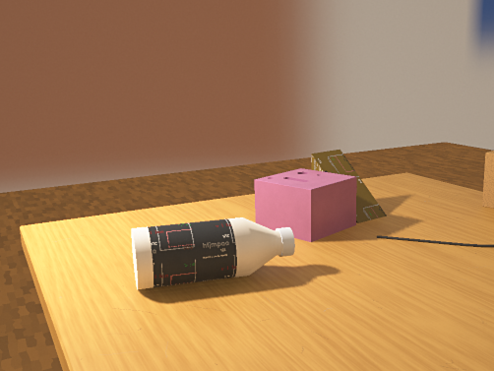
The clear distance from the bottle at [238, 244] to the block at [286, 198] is 0.08 m.
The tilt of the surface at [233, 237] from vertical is 39°.
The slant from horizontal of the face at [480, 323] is 0°.
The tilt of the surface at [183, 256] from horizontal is 76°.
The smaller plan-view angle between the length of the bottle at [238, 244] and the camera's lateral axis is 15°.
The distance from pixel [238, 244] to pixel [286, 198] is 0.17 m.
